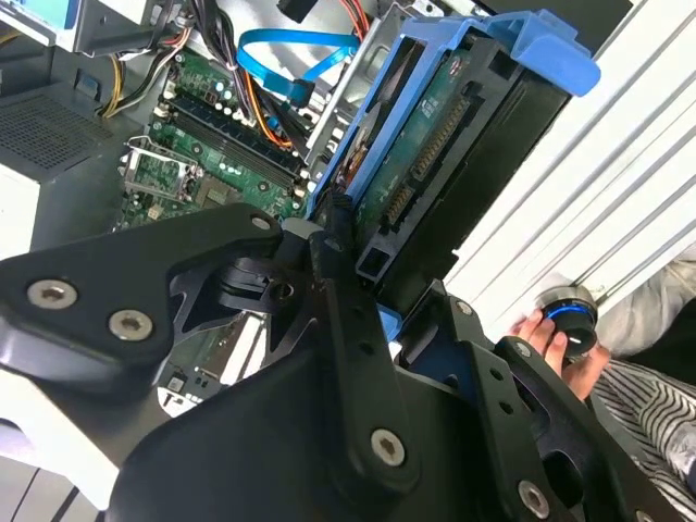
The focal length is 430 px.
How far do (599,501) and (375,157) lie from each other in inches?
4.34

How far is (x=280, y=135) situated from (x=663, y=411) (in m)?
0.73

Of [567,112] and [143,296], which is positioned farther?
[567,112]

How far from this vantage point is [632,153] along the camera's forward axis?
40.5 centimetres

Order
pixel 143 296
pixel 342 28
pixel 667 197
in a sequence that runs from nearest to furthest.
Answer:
pixel 143 296 < pixel 342 28 < pixel 667 197

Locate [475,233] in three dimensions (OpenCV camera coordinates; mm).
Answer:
(141, -28, 468)

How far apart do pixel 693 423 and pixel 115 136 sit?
2.719 ft

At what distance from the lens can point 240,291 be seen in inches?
4.12

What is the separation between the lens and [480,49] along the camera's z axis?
0.341 feet

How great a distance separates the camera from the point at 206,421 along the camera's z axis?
62 mm

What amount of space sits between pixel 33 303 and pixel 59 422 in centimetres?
1.7

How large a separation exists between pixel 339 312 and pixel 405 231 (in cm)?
4.1

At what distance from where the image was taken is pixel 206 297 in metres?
0.10

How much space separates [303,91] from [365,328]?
0.17 metres

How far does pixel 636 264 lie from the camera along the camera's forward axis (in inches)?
18.28

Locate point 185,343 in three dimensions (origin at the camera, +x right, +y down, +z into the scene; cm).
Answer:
(-16.8, 8.8, 45.1)

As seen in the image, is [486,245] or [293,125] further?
[486,245]

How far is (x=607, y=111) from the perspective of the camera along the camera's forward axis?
388 mm

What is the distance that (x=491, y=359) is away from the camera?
0.10m

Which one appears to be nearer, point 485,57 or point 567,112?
point 485,57

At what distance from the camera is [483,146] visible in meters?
0.10

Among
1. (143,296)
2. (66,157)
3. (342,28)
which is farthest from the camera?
(342,28)

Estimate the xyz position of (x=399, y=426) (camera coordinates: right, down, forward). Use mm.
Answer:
(8, 26, 67)
